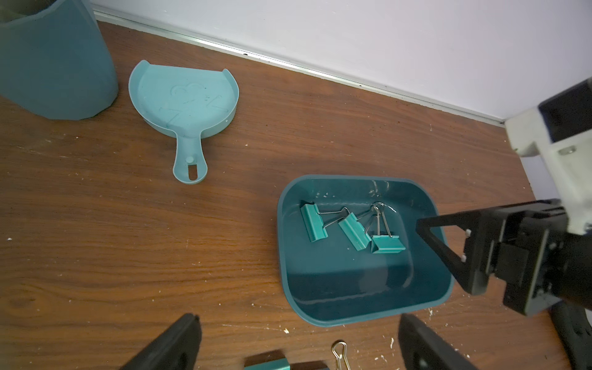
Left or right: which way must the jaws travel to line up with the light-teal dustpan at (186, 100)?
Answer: left
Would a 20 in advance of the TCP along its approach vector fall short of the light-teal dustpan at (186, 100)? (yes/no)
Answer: no
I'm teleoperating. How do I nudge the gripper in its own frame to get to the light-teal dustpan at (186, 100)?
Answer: 6.6 in left, 2.7 in up, 11.0 in forward
